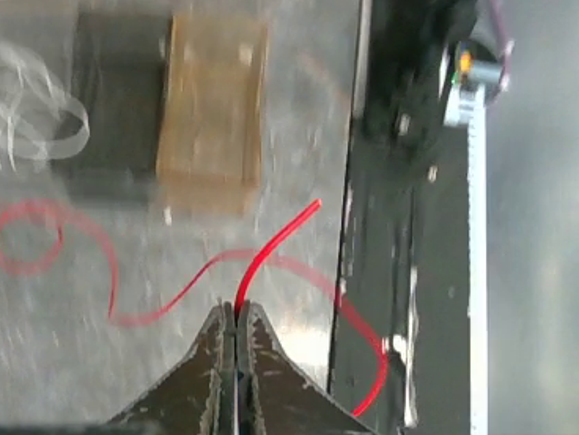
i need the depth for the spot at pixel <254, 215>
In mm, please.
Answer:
542 mm.
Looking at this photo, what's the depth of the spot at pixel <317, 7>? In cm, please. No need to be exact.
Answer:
64 cm.
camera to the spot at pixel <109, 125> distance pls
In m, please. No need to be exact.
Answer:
0.55 m.
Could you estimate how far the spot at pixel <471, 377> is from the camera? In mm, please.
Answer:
511 mm.
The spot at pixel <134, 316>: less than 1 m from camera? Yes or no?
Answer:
Yes.
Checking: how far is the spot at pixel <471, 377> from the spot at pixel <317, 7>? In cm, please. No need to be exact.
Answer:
39 cm.
